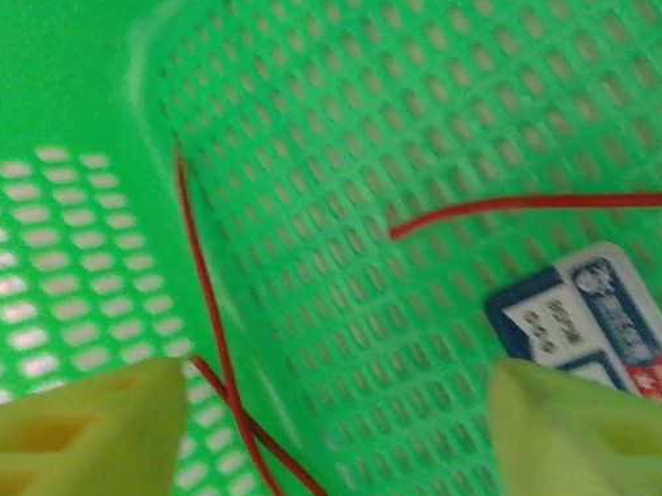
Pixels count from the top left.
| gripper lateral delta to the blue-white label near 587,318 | 5.8cm right. |
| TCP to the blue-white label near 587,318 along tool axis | 2.5cm. |
